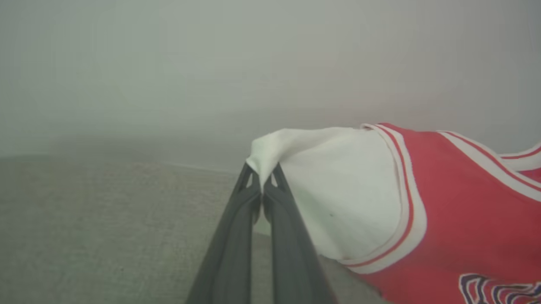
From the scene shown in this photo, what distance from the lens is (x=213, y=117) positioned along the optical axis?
1.019 feet

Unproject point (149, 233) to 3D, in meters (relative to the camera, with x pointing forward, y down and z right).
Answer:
(0.188, 0.073, -0.109)

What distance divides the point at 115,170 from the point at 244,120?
0.560 feet

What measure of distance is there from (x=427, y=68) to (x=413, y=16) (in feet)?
0.21

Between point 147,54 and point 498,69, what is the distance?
0.43 m

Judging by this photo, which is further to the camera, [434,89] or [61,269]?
[434,89]

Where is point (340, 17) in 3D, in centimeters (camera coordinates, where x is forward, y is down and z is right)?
(21.2, -14.1, 7.3)

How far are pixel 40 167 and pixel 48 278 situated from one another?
0.466 feet

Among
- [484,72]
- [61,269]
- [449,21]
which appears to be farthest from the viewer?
[484,72]

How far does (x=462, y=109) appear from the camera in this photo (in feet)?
0.89

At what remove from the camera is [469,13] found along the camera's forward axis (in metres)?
0.20

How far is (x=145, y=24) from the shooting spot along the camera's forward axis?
0.23m

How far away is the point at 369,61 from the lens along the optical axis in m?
0.24

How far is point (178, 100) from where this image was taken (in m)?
0.29

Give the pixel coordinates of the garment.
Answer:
(451, 212)

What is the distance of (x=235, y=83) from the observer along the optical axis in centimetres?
27.2

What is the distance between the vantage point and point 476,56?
22.6 centimetres

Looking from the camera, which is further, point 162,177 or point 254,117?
point 254,117
